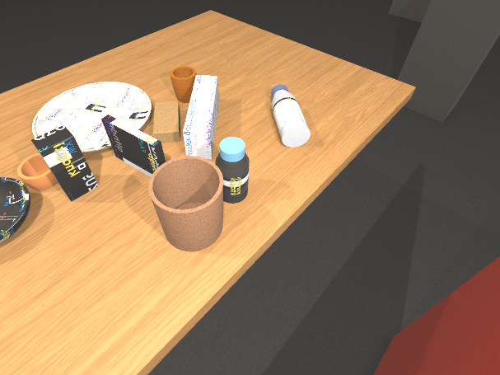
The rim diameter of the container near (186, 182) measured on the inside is 2.8 inches.
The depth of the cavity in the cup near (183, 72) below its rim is 1.8 inches.
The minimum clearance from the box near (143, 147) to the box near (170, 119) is 1.7 inches.
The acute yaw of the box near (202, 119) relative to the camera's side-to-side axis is 90 deg.
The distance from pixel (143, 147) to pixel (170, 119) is 4.6 inches.
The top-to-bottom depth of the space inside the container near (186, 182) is 3.2 inches.
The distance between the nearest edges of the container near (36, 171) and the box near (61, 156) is 0.5 inches.
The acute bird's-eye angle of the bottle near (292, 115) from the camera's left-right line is 82 deg.
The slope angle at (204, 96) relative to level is 0 deg.
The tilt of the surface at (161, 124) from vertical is 90 deg.
